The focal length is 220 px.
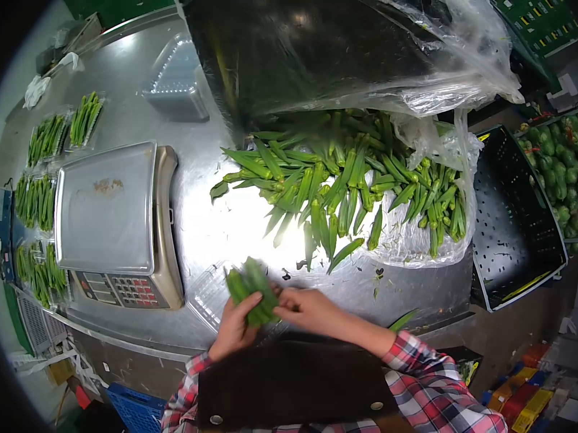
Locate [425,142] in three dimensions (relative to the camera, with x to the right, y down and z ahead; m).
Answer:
(0.253, -0.142, 0.346)

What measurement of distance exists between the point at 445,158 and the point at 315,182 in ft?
0.94

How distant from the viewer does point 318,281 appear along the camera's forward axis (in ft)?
1.48

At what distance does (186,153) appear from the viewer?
451 mm

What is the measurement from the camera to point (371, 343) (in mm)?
287

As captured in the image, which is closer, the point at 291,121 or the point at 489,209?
the point at 291,121

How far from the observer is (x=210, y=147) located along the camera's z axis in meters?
0.46

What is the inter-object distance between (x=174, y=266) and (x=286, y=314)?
0.24 metres

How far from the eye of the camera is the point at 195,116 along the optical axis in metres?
0.45

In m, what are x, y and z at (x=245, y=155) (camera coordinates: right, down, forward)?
(-0.086, -0.117, 0.415)

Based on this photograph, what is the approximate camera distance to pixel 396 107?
0.761 feet

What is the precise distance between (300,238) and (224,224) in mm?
159

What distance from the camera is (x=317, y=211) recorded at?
1.418 feet

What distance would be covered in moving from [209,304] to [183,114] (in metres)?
0.43

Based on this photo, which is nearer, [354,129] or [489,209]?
[354,129]

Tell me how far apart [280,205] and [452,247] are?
0.45m

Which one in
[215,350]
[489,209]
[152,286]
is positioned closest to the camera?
[215,350]

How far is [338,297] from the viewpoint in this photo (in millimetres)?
447

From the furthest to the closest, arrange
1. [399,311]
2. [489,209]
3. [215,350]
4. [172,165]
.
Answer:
[489,209] → [399,311] → [172,165] → [215,350]

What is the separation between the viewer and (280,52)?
18.6cm

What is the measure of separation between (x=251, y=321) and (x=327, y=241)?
0.22m

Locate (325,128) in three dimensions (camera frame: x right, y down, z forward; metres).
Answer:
(0.071, -0.181, 0.426)
